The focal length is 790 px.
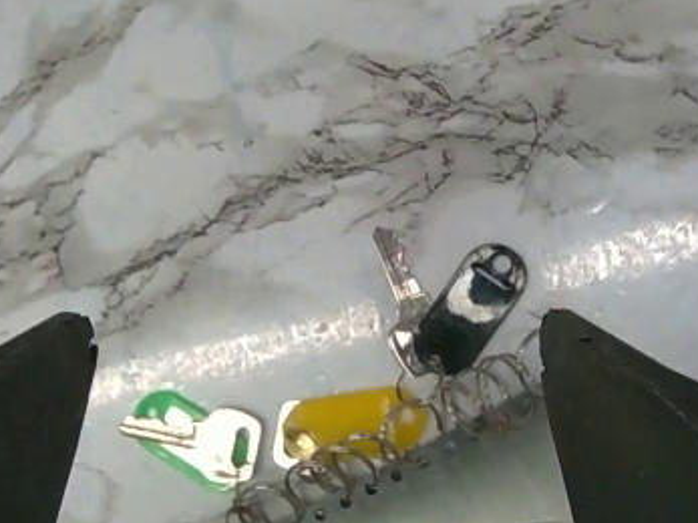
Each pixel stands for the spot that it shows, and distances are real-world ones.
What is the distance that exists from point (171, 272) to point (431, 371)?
10.4 centimetres

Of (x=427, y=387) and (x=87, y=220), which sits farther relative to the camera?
(x=87, y=220)

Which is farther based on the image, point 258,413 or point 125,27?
point 125,27

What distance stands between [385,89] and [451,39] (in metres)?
0.030

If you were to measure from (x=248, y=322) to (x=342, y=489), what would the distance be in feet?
0.221

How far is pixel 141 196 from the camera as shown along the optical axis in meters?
0.304

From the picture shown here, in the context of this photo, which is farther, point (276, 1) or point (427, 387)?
point (276, 1)

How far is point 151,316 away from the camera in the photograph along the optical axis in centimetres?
29.8

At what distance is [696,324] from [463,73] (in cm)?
11.4

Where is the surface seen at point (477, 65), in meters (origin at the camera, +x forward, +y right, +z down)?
(0.276, 0.045, -0.069)

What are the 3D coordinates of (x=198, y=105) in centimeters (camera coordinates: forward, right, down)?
(30.2, -5.8, -6.0)

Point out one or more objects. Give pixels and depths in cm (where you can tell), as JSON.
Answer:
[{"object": "black-tagged key", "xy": [469, 306], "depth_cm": 26.9}, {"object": "wire coil", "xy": [369, 487]}, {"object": "yellow tag", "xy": [346, 425], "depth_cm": 27.4}, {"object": "green-tagged key", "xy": [194, 431], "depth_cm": 29.0}]

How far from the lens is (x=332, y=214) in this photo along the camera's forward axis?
0.285 meters

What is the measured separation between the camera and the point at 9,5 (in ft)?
1.081

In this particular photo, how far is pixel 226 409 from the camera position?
287 mm

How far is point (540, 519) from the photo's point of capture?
0.844 ft

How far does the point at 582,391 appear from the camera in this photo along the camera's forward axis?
12.3 centimetres

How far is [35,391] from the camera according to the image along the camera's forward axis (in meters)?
0.123
